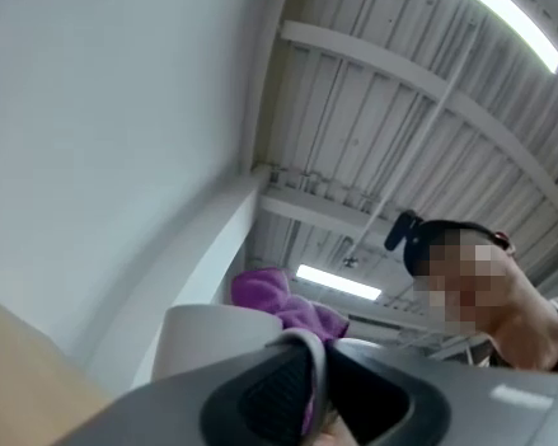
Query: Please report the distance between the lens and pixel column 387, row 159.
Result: approx. 1.64 m
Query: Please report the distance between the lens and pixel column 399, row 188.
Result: approx. 1.76 m
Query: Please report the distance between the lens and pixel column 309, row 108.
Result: approx. 1.59 m
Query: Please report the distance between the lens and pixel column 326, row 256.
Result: approx. 2.62 m
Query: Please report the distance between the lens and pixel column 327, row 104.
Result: approx. 1.53 m
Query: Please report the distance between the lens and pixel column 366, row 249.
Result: approx. 2.34 m
